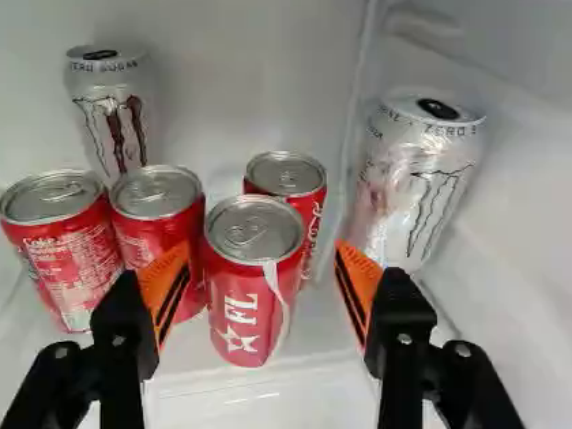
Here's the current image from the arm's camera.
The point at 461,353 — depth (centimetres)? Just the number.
12.3

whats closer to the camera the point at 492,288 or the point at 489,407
point at 489,407

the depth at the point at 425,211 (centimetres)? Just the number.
20.0

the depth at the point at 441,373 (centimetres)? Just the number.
12.1

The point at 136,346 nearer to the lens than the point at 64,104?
Yep

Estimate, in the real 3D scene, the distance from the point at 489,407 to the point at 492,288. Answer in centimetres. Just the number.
13.2

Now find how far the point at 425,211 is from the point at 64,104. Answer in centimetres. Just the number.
31.0

